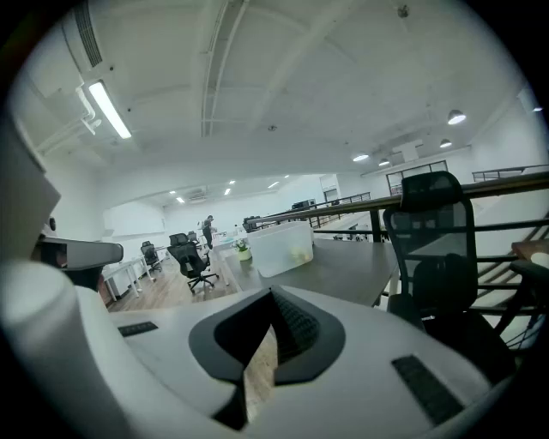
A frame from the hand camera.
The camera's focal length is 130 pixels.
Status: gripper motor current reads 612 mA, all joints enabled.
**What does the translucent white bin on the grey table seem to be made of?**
Plastic

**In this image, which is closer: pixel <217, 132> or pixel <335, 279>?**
Looks like pixel <335, 279>.

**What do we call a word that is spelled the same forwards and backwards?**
A word that reads the same in both directions is called a palindrome.

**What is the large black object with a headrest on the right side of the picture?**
An office chair

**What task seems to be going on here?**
The gripper is being held or moved around an open office, and it isn't clear that it is handling anything.

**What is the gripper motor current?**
612 mA

